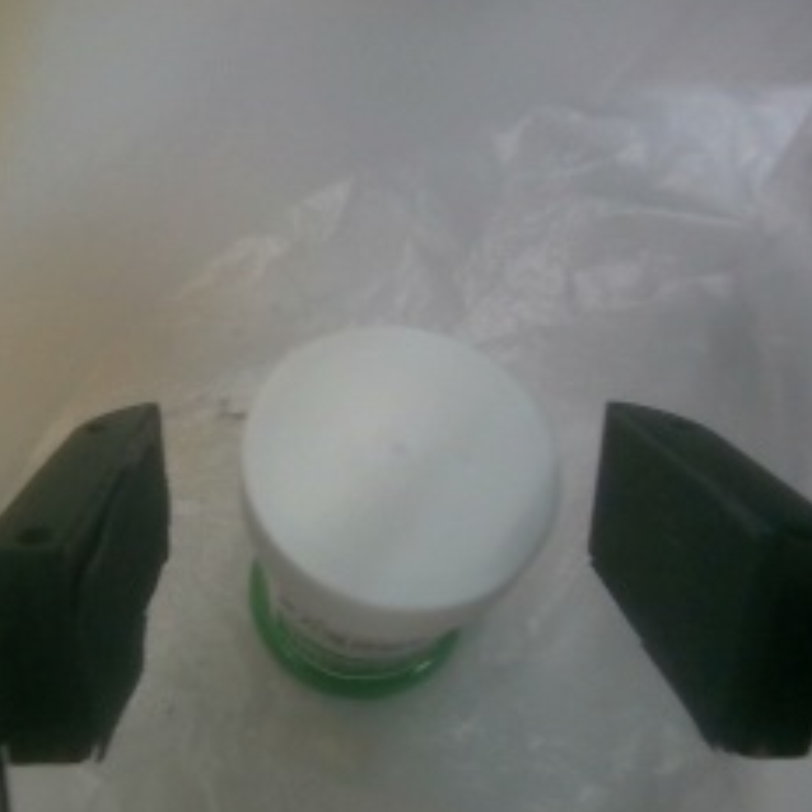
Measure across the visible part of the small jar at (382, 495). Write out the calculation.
Actual span ≈ 4.3 cm
Opposite edges: (249, 529), (555, 452)
Apparent span = sqrt((555 - 249)^2 + (529 - 452)^2) = 316 px
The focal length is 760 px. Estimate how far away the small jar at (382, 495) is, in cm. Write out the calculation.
Distance = focal length * actual span / apparent span = 760 * 4.3 / 316 = 10.3 cm
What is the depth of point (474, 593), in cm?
9.4
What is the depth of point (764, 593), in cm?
6.9
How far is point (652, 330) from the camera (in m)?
0.183
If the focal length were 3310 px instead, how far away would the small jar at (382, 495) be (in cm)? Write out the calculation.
Distance = focal length * actual span / apparent span = 3310 * 4.3 / 316 = 45.0 cm
